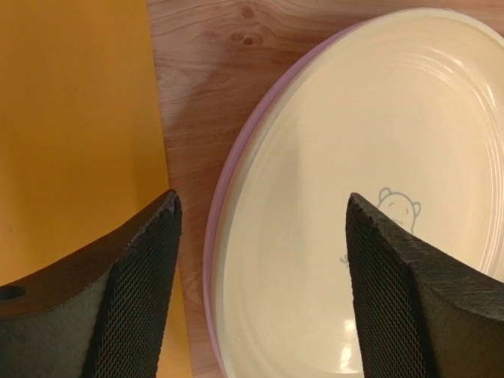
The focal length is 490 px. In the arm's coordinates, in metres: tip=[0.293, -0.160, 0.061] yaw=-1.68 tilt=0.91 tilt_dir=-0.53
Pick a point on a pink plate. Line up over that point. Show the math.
Pink plate: pixel (212, 224)
Spot straight below the gripper: (238, 194)
Gap right in the picture ≈ -0.006 m
Gap up in the picture ≈ -0.012 m
Picture right, in the arm's axes = (cos(yaw), sin(yaw)) = (cos(-1.68), sin(-1.68)) = (-0.109, -0.994)
Picture up, in the arm's axes = (-sin(yaw), cos(yaw)) = (0.994, -0.109)
Move = gap right × picture right + gap up × picture up = -0.006 × (-0.109, -0.994) + (-0.012) × (0.994, -0.109) = (-0.011, 0.007) m
Target = tip + move = (0.293, -0.160) + (-0.011, 0.007) = (0.282, -0.153) m
Distance to move = √((-0.011)² + 0.007²) = 0.013 m
Lined up before the move (within 0.02 m)? 0.013 < 0.02, so yes
